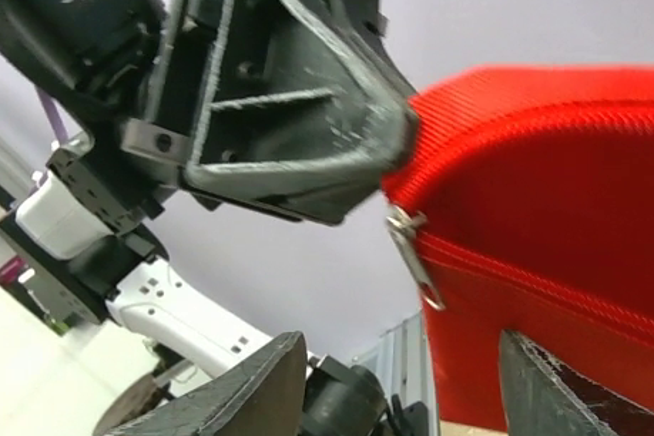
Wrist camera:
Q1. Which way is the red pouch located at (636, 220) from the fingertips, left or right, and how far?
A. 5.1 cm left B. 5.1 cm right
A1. B. 5.1 cm right

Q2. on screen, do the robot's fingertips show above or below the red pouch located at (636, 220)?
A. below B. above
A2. A. below

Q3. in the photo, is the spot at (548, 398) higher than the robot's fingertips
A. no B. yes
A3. A. no

